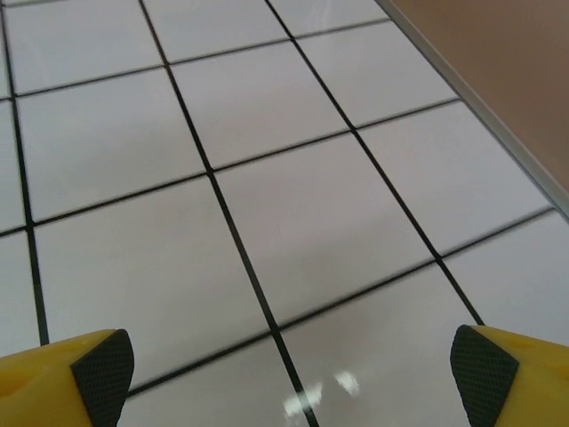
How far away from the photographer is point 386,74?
269 mm

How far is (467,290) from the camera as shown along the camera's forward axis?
0.191 metres

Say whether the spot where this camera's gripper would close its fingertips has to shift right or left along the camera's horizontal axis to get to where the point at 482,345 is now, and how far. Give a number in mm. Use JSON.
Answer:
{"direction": "right", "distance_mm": 43}

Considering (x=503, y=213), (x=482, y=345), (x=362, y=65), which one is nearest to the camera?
(x=482, y=345)

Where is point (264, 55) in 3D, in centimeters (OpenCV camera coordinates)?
(-1.5, -12.3, 26.7)

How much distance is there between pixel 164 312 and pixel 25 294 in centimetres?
6.8

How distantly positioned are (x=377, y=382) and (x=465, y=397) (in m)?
0.084

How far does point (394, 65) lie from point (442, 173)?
10.4cm

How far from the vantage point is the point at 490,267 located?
7.83 inches

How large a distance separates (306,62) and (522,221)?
18.5cm

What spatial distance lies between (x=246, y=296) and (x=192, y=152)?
0.320 feet

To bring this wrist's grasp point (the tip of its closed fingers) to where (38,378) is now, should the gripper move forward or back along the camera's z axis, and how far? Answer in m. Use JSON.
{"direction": "back", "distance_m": 0.026}

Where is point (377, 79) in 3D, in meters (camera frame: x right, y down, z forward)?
(0.071, -0.105, 0.266)

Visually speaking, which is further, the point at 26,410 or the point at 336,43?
the point at 336,43

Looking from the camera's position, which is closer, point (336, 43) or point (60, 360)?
point (60, 360)

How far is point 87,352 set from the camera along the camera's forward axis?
76 millimetres

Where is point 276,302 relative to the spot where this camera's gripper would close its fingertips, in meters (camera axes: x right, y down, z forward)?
(-0.006, 0.009, 0.086)

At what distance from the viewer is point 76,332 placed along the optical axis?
0.163 m

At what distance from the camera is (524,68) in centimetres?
26.0

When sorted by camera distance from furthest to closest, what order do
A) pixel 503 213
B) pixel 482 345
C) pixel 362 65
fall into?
pixel 362 65 → pixel 503 213 → pixel 482 345

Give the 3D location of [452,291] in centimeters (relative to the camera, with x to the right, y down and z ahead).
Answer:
(9.2, 4.0, 19.0)

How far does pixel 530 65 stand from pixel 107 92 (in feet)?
0.999

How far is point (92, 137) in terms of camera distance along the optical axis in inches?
8.54

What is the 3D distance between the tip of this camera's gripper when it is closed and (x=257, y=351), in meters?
0.081

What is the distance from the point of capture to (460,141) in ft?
0.796

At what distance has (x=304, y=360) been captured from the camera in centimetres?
16.7

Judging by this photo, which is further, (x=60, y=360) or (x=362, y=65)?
(x=362, y=65)
